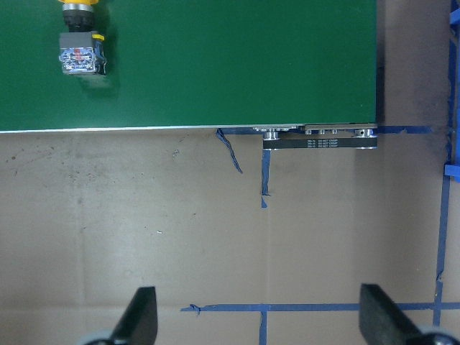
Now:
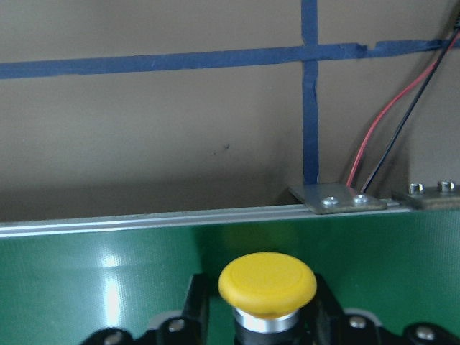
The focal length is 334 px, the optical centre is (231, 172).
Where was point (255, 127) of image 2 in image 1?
out of view
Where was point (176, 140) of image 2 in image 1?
out of view
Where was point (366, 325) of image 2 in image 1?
on the gripper
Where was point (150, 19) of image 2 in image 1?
out of view
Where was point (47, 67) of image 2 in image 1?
out of view
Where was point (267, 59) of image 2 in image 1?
out of view
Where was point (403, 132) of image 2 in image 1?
out of view
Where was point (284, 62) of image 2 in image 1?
out of view
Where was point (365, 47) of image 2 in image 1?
out of view
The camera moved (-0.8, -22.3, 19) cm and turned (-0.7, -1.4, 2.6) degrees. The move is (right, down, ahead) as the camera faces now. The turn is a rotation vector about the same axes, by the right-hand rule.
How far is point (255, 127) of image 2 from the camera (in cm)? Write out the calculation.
In image 1: out of view, so can't triangulate
Estimated depth ≈ 22.1 cm
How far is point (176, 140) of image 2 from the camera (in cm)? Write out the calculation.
In image 1: out of view, so can't triangulate
Estimated depth ≈ 22.3 cm
